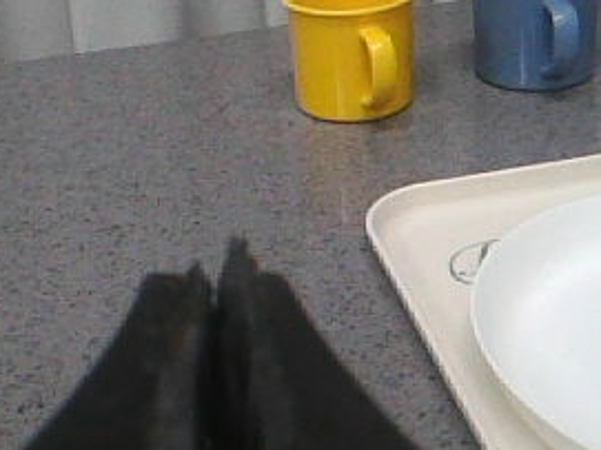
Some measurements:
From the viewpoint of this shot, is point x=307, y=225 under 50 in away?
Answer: yes
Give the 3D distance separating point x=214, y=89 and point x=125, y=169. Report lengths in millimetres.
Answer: ~115 mm
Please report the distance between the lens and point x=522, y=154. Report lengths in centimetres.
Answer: Maybe 56.8 cm.
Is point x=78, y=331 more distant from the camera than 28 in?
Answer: no
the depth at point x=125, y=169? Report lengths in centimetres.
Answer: Maybe 57.9 cm.
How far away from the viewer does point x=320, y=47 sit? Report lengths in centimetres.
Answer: Roughly 59.8 cm from the viewpoint.
